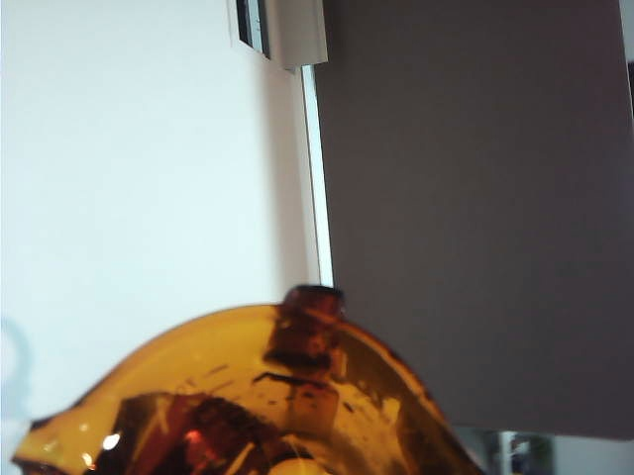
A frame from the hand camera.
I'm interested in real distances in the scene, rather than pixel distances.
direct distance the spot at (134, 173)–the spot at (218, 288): 12.0 cm
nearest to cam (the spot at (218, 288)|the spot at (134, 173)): the spot at (134, 173)
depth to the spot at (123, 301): 28.8 cm
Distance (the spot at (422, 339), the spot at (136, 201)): 32.8 cm
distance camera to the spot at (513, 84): 44.5 cm
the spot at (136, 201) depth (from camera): 30.5 cm
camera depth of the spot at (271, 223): 47.1 cm
